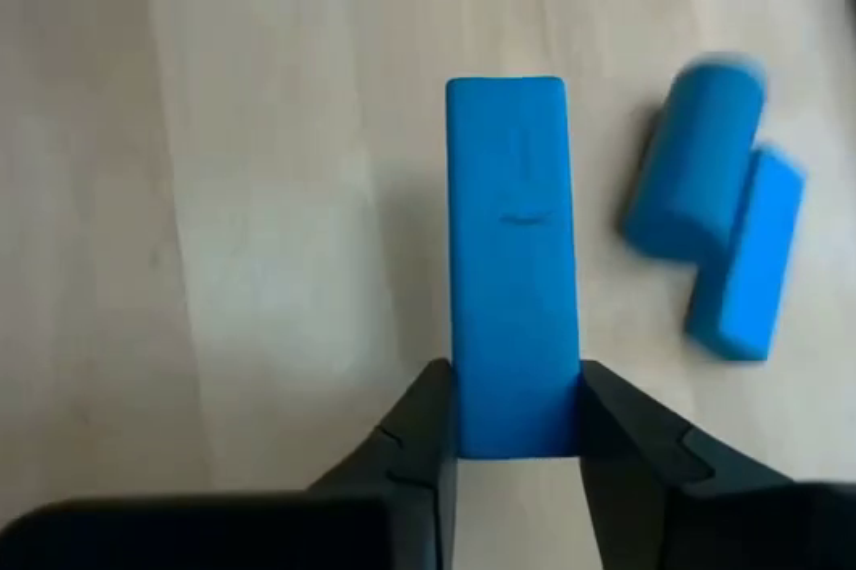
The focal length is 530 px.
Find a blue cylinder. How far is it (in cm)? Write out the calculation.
Position in the image: (677, 226)
Edges: (650, 146), (746, 169)
Span in pixels = √((746 - 650)² + (169 - 146)²) = 99 px
Real span ≈ 2.9 cm
Depth = focal length × real span / span in pixels = 530 × 2.9 / 99 = 15.5 cm
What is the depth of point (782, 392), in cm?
18.8
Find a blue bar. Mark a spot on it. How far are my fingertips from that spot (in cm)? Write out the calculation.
Where the fingertips would meet: at (513, 380), depth ≈ 10.9 cm
Blue bar: at (510, 176), depth ≈ 10.1 cm
Ahead = object depth - fingertip depth = 10.1 - 10.9 = -0.8 cm
Right of the fingertips ≈ -0.1 cm
Down from the fingertips ≈ -4.1 cm
Distance = √(ahead² + right² + down²) = √((-0.8)² + (-0.1)² + (-4.1)²) = 4.2 cm
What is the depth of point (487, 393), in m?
0.097
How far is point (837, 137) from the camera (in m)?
0.230
